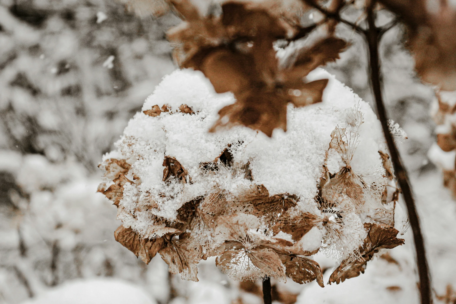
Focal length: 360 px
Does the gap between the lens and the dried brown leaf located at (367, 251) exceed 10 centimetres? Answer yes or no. yes
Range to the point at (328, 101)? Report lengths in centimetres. 17.5 centimetres from the camera.
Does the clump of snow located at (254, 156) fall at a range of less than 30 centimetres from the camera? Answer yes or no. yes
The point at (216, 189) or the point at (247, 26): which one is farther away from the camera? The point at (216, 189), I'd say.
